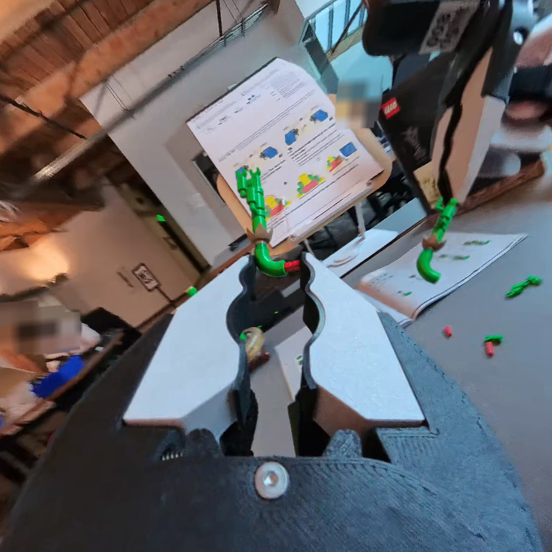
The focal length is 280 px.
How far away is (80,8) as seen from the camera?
9.763ft

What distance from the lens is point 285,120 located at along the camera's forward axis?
62.5 centimetres

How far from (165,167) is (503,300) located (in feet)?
16.048

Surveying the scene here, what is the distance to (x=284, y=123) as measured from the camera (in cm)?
62.5

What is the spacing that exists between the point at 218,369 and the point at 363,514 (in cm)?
4.4

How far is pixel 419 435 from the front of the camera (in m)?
0.059

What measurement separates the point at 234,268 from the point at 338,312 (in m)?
0.048

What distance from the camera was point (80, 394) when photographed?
2.033 m

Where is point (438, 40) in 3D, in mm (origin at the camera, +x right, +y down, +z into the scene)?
(136, -196, 238)

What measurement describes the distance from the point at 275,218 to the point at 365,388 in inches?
22.32

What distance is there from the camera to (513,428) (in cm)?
20.9

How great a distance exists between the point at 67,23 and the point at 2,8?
0.886 metres

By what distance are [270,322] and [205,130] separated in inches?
18.75

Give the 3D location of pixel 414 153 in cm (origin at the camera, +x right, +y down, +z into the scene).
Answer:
(25.6, -22.6, 52.3)

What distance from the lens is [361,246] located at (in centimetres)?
70.9

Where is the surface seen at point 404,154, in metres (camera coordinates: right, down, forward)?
(0.241, -0.226, 0.528)

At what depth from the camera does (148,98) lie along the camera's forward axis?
4055mm

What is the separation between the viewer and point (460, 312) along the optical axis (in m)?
0.337
